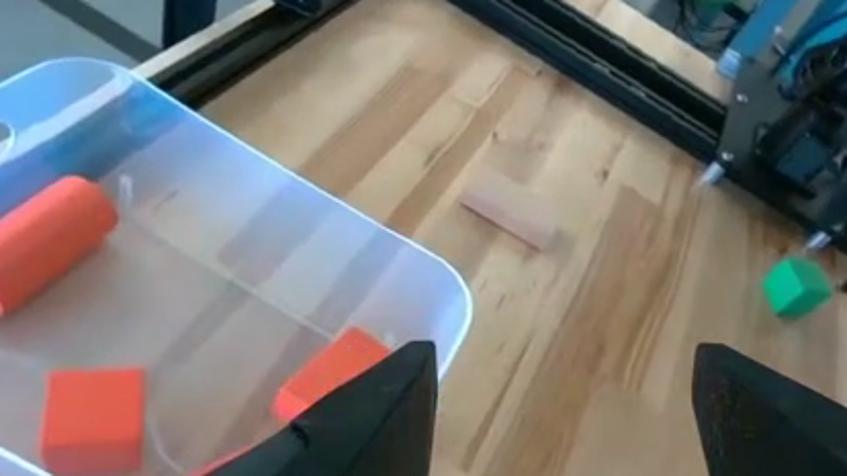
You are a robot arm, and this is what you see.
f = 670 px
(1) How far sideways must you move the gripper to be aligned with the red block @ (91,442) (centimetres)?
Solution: Approximately 16.0 cm left.
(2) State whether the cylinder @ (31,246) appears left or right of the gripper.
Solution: Confirmed: left.
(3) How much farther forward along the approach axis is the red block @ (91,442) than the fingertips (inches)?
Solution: Still 3.9 in.
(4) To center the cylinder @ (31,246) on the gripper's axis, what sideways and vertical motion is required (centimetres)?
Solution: Move 20.7 cm left and 2.9 cm down.
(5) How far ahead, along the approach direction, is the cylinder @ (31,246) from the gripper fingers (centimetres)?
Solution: 15.4 cm more.
